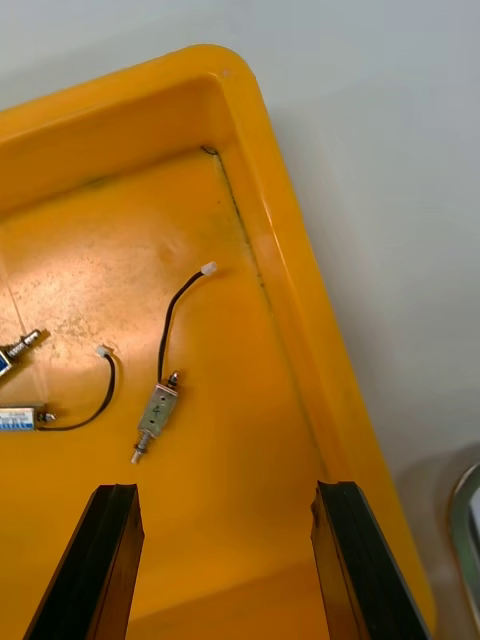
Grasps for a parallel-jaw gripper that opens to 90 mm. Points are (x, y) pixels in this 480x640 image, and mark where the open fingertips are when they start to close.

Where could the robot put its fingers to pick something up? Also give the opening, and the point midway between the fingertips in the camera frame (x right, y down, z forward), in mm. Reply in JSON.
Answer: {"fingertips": [[126, 409], [180, 435]], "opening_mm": 36, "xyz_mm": [-47, 69, 241]}

